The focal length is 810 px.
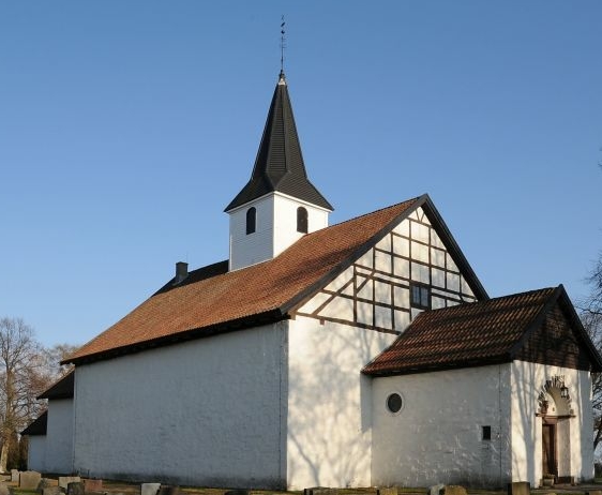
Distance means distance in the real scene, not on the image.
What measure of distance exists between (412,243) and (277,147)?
788cm

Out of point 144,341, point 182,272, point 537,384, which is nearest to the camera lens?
point 537,384

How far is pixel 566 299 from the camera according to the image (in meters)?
24.2

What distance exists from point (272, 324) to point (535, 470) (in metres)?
8.51

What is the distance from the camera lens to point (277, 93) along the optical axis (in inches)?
1363

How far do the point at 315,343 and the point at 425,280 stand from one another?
5712 millimetres

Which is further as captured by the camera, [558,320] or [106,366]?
[106,366]

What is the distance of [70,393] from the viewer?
121 ft

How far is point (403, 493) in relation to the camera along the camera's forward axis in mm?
21133

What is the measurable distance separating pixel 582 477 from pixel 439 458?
4.67 m

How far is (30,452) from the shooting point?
4090 cm

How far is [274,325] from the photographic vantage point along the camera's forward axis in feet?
79.6

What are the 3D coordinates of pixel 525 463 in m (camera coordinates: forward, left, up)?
(21.87, -6.10, -5.87)

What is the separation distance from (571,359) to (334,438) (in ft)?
24.9

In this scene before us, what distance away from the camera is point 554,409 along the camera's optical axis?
2459 centimetres

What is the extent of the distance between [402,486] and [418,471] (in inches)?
27.9

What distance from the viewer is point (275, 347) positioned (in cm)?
2414

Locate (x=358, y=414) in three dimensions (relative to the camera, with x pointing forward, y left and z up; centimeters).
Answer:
(2542, -180, -524)

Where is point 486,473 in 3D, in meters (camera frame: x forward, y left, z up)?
(22.06, -5.09, -6.18)

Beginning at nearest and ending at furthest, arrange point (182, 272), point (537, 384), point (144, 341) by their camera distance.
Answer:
point (537, 384) → point (144, 341) → point (182, 272)

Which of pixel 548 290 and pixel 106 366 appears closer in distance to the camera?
pixel 548 290

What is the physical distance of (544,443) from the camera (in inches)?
952
